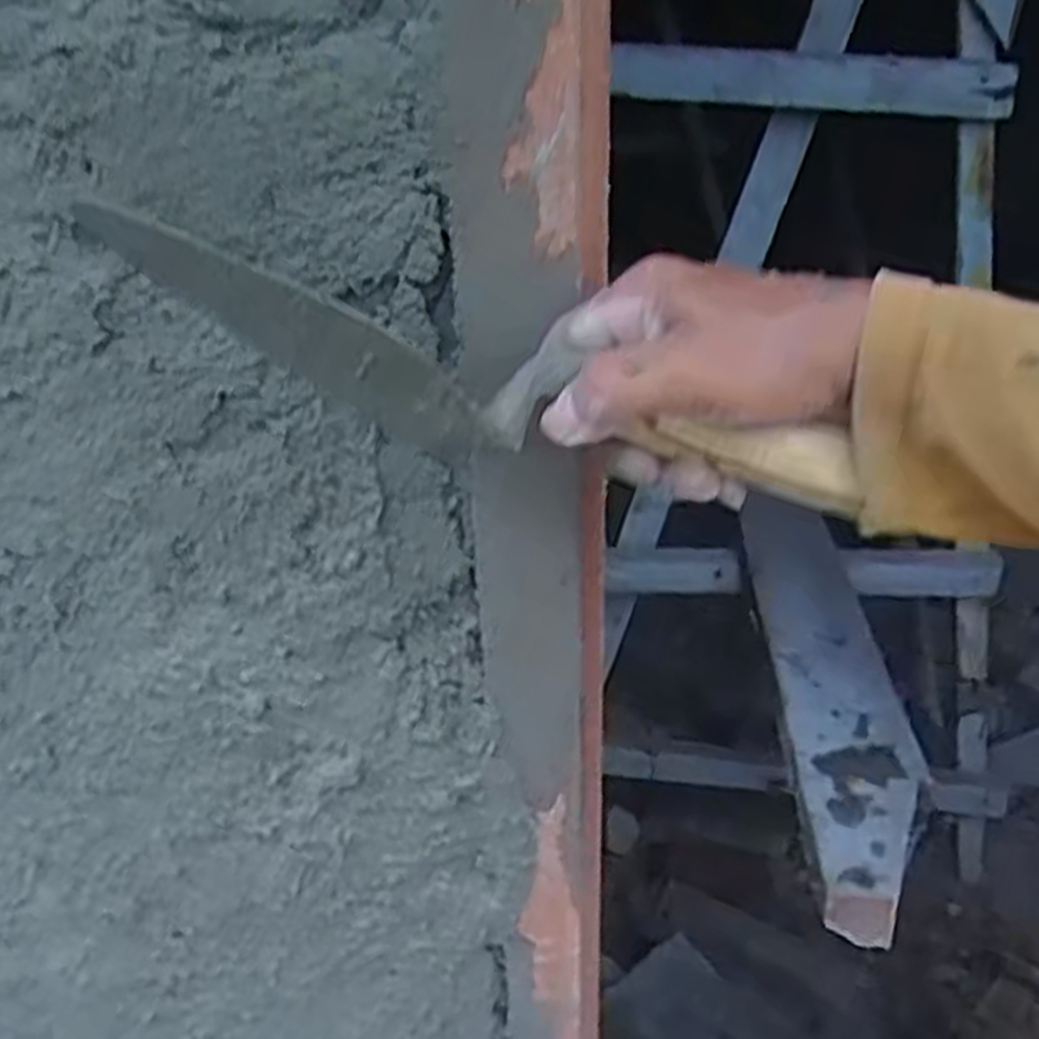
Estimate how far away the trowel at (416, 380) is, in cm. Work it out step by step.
Edge pixels: (152, 281), (852, 444)
True size ≈ 25.1 cm
Size in pixels = √((852 − 152)² + (444 − 281)²) = 719 px
Focal length ≈ 1070 px
Depth = focal length × true size / size in pixels = 1070 × 25.1 / 719 = 37.4 cm
